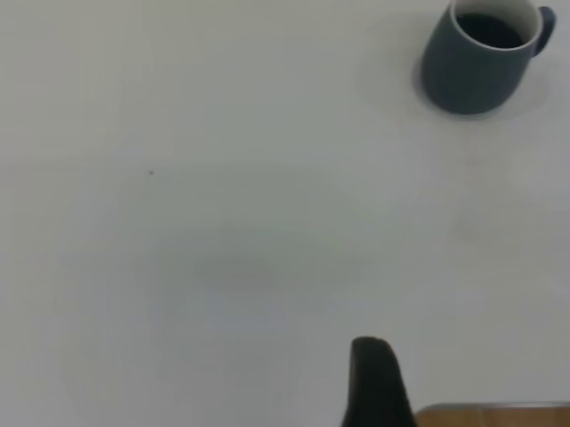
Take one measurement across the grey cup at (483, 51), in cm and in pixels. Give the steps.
Real span ≈ 8.9 cm
Opposite edges: (436, 26), (523, 73)
Span in pixels = √((523 − 436)² + (73 − 26)²) = 99 px
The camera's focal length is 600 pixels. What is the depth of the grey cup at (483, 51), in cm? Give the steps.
Distance = focal length × real span ÷ span in pixels = 600 × 8.9 ÷ 99 = 53.9 cm
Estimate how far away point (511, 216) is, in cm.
55.1
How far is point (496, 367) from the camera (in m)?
0.49
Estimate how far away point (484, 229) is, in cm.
54.4
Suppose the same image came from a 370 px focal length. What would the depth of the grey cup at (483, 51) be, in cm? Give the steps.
Distance = focal length × real span ÷ span in pixels = 370 × 8.9 ÷ 99 = 33.3 cm
